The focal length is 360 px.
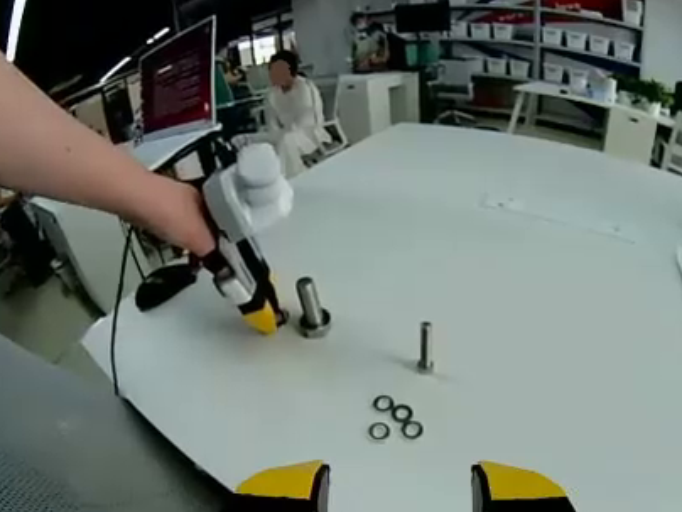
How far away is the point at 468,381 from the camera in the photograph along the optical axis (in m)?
0.306

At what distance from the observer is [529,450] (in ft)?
0.762

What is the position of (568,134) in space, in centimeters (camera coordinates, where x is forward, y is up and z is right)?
(383.1, 173.8, 288.4)

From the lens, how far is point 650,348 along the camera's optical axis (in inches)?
11.04

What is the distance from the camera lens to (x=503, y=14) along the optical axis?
4054 millimetres

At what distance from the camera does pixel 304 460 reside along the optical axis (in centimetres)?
26.6

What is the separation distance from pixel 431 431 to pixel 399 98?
13.719ft

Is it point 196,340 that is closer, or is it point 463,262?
point 196,340

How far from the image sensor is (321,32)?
4.888 metres

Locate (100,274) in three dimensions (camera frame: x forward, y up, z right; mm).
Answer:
(1878, -50, -1522)

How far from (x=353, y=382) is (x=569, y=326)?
25.0cm

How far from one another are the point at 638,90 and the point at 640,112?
17.45 inches

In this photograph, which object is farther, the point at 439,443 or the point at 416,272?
the point at 416,272

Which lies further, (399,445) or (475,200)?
(475,200)

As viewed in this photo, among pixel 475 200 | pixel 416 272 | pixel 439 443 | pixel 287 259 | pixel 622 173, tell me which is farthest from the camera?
pixel 622 173

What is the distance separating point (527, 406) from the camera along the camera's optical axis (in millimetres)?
269

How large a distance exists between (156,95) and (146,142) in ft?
0.420

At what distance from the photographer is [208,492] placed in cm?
25.1

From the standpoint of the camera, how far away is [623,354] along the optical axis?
287 mm

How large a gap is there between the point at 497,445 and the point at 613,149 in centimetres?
295.3

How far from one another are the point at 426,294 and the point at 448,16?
13.601 feet

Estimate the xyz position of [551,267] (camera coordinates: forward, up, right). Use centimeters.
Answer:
(43.0, -0.8, 28.6)

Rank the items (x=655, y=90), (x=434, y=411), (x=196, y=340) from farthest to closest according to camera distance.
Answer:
(x=655, y=90), (x=196, y=340), (x=434, y=411)
